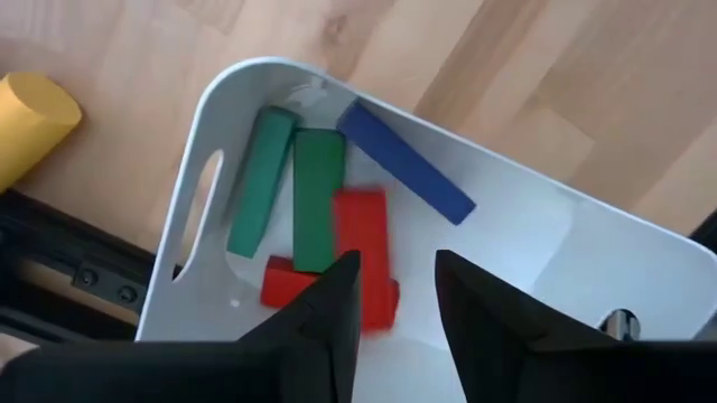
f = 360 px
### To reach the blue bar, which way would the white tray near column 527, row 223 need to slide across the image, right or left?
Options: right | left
left

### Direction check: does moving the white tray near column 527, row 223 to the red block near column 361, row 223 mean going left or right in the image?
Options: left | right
left

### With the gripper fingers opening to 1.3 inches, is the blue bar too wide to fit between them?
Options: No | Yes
No

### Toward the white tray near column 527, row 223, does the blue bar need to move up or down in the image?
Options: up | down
down

